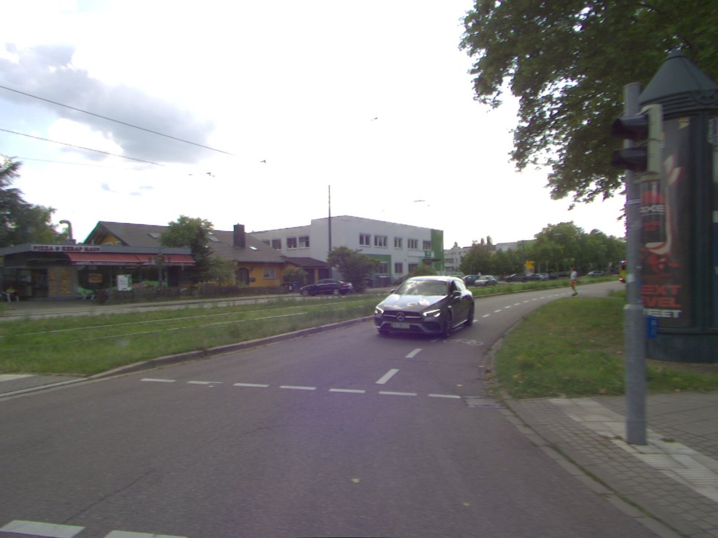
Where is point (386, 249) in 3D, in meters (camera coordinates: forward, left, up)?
(66.25, -4.08, 2.85)

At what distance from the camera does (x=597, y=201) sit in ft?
72.1

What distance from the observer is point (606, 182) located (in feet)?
74.9

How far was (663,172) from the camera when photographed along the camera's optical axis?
12.9 feet

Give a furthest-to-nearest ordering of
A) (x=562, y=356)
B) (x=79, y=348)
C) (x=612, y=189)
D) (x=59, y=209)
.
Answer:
(x=59, y=209)
(x=612, y=189)
(x=79, y=348)
(x=562, y=356)

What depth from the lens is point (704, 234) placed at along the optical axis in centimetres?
745

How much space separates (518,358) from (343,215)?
5170cm

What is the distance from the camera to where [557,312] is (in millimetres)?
15406

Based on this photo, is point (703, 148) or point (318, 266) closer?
point (703, 148)

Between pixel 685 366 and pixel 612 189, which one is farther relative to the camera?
pixel 612 189

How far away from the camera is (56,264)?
3242 cm

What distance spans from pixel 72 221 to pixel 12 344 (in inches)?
1106

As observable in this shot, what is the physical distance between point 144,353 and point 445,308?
6.67 meters

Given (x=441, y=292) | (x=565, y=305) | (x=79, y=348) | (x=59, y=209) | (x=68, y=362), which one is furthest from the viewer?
(x=59, y=209)

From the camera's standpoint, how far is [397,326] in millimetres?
10593

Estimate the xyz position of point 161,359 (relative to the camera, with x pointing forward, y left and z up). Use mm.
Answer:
(7309, 3335, -1467)

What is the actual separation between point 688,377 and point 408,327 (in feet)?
17.7

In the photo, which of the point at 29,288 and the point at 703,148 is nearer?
the point at 703,148

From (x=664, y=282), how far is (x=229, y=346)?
26.3 ft

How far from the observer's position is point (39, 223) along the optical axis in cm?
5249

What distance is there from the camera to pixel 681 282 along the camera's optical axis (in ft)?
25.0

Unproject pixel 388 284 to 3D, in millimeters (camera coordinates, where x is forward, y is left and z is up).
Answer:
(58705, -3927, -1929)

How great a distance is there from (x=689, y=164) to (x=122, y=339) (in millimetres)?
12073
